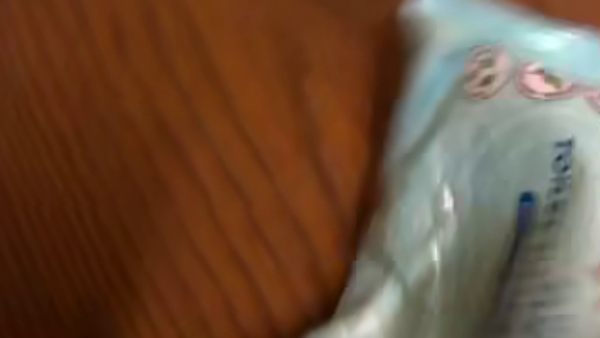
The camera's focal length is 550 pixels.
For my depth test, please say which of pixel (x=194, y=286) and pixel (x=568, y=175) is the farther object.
Pixel (x=194, y=286) is further away.
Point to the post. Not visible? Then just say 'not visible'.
not visible
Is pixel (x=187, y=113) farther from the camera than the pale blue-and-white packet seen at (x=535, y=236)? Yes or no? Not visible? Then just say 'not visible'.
Yes
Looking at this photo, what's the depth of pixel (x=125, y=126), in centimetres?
It's 18.8 centimetres away.
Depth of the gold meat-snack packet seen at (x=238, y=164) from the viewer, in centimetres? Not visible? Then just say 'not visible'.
not visible
